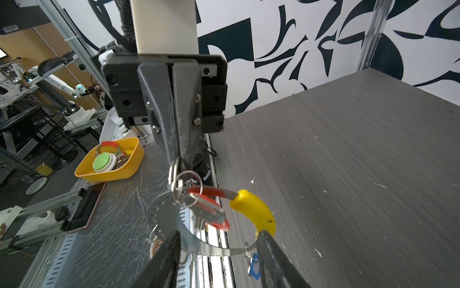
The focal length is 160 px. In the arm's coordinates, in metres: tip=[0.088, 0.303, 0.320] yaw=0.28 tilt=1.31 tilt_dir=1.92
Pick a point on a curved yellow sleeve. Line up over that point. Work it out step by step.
Curved yellow sleeve: at (264, 220)
Spot straight below the gripper: below the image
Error right in the image: about 0.029 m
Error up in the image: about 0.017 m
Image right, in the arm's axes = (cos(yaw), sin(yaw)) = (cos(0.28), sin(0.28)) = (0.961, 0.276)
Image up, in the arm's axes = (-sin(yaw), cos(yaw)) = (-0.276, 0.961)
Move = error right * image right + error up * image up = 0.029 * (0.961, 0.276) + 0.017 * (-0.276, 0.961) = (0.023, 0.024) m
New position = tip + move = (0.088, 0.303) + (0.023, 0.024) = (0.111, 0.327) m
Distance to move = sqrt(0.023^2 + 0.024^2) = 0.033 m
Lined up before the move (within 0.02 m)? 0.033 >= 0.02, so no
